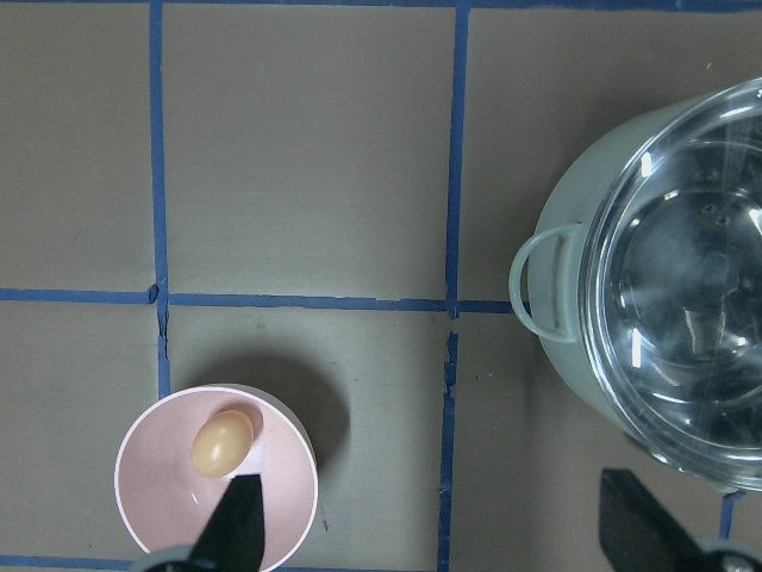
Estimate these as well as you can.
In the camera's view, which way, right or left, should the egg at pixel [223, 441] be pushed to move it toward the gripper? Right.
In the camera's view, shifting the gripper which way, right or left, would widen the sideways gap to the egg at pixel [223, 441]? Right.
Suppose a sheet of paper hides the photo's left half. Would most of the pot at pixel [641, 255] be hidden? No.
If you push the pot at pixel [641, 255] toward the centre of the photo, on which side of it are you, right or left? Right.
